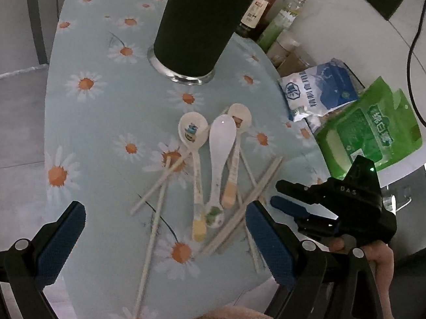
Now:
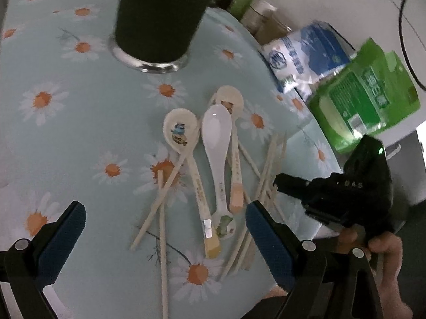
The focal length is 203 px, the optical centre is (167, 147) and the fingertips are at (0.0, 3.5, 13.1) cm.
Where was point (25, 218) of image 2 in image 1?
[48, 170]
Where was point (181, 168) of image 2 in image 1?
[186, 159]
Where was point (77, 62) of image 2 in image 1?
[119, 62]
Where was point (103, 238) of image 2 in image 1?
[109, 198]
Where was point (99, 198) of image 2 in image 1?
[114, 166]
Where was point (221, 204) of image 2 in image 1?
[214, 196]
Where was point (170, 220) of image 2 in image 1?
[167, 198]
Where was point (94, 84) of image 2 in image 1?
[130, 82]
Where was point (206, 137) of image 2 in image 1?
[212, 139]
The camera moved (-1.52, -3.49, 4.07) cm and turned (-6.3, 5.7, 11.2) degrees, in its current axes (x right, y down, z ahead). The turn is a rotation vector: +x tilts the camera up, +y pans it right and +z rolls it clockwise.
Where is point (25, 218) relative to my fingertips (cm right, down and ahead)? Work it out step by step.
Same point in image 1: (48, 170)
Lens distortion: too large to triangulate
Estimated depth: about 14.3 cm
Right of the camera: about -13.0 cm
Down from the camera: about 6.5 cm
From the fingertips = (right, down, depth) - fingertips = (-13.0, 6.5, 14.3) - (0.0, 3.5, 13.1) = (-13.0, 3.0, 1.2) cm
Would closing now pinch that exact spot? no
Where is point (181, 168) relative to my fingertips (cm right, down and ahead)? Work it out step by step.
Same point in image 1: (186, 159)
Lens distortion: small
Corrected for the turn = (186, 159) rotated by (6.3, -5.7, -11.2) degrees = (166, 135)
Disparity in y = 135 - 168 = -33 px
Pixels from centre = 135 - 147 = -12 px
Depth = (focal length * move down - pixels from centre * move ahead) / disparity = (203 * (-3.49) - (-12) * 4.07) / (-33) = (-708.47 - (-48.84)) / (-33) = -659.63 / (-33) = 20.0 cm
Right of the camera = (x - centre x) * depth / focal length = (181 - 167) * 20.0 / 203 = 1.4 cm
Down from the camera = (y - centre y) * depth / focal length = (168 - 147) * 20.0 / 203 = 2.1 cm
From the fingertips = (right, down, depth) - fingertips = (1.4, 2.1, 20.0) - (0.0, 3.5, 13.1) = (1.4, -1.4, 6.9) cm
Would closing now pinch that exact spot? no
